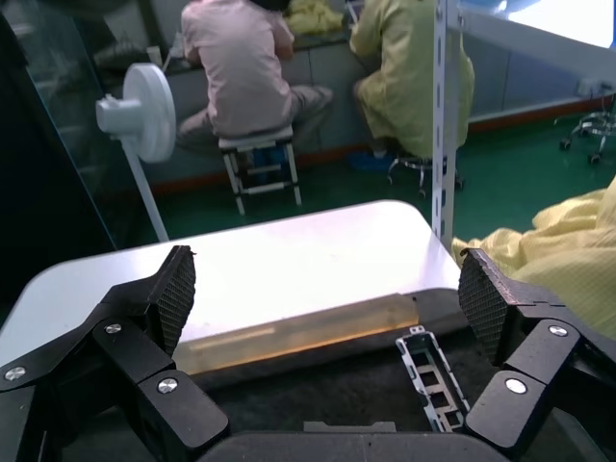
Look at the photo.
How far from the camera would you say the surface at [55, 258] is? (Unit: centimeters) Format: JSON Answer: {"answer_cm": 176.0}
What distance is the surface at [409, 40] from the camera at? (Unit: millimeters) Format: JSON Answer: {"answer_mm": 1900}
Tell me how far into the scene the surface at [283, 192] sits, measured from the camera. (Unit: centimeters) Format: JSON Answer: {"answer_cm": 249.8}
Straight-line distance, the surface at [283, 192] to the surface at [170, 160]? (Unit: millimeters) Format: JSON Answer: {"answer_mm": 716}
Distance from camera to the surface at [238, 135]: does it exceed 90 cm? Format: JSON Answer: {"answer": true}
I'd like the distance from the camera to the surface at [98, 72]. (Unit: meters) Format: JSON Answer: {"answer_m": 2.183}
